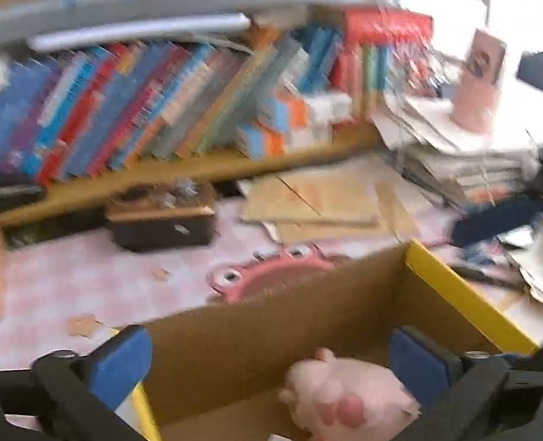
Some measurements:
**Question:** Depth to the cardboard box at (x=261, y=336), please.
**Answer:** The cardboard box at (x=261, y=336) sits about 12.5 in away.

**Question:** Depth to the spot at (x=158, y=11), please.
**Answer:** The spot at (x=158, y=11) sits about 24.5 in away.

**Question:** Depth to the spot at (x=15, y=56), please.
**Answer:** The spot at (x=15, y=56) sits about 19.7 in away.

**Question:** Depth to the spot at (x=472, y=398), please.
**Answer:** The spot at (x=472, y=398) sits about 2.9 in away.

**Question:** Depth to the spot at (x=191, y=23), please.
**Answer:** The spot at (x=191, y=23) sits about 22.3 in away.

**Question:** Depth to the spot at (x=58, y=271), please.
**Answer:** The spot at (x=58, y=271) sits about 19.5 in away.

